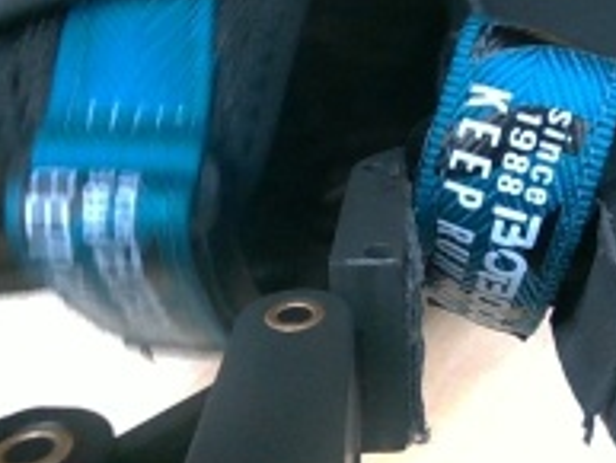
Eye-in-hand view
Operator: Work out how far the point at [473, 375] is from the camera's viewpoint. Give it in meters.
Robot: 0.177
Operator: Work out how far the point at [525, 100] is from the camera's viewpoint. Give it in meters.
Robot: 0.089
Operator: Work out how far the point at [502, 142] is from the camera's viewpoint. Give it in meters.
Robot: 0.091
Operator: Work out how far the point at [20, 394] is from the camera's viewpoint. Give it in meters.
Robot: 0.197
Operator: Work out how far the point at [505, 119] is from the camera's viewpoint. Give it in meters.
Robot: 0.090
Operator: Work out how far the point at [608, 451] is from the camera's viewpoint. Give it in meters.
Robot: 0.168
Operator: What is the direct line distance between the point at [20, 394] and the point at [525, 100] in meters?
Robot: 0.160
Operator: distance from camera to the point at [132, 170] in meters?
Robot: 0.095
